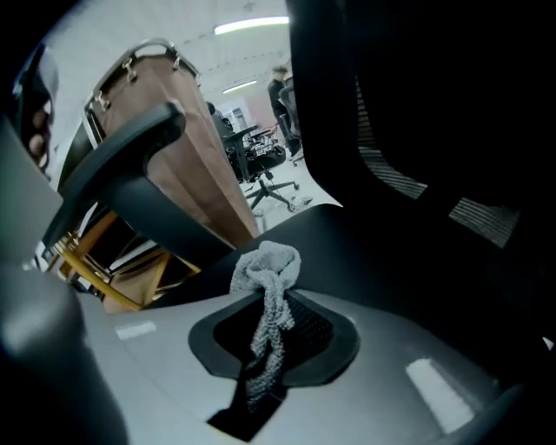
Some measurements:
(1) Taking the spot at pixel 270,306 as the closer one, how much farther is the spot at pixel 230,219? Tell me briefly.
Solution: The spot at pixel 230,219 sits 40.3 centimeters further back.
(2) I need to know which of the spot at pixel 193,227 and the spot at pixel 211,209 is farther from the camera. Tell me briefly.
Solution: The spot at pixel 211,209 is further away.
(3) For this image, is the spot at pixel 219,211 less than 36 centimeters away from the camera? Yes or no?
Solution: no
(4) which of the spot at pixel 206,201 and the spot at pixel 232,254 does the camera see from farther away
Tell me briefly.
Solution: Looks like the spot at pixel 206,201.
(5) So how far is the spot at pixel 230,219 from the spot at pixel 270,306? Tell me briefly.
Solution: Looks like 44.9 centimeters.
